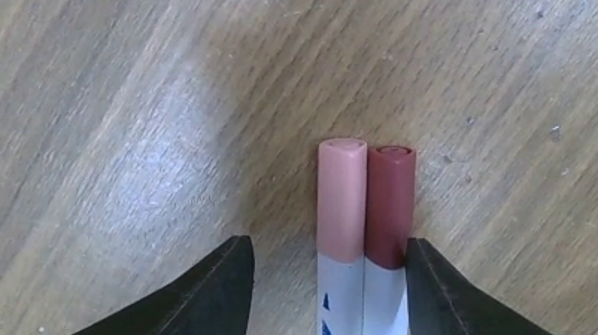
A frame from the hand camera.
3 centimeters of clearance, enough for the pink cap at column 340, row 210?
yes
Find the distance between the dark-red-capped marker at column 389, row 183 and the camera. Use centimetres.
14.7 centimeters
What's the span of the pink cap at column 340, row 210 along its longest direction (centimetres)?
3.2 centimeters
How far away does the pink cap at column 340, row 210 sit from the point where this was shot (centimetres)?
14.9 centimeters
